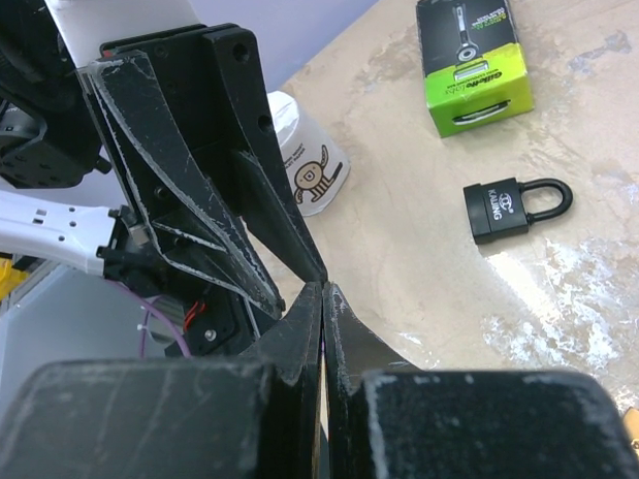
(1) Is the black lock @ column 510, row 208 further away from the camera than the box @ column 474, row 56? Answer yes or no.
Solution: no
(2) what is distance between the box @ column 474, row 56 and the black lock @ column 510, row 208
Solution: 17.4 centimeters
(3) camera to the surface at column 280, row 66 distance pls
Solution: 67.9 centimeters
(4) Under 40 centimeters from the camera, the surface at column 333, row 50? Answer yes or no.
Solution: no
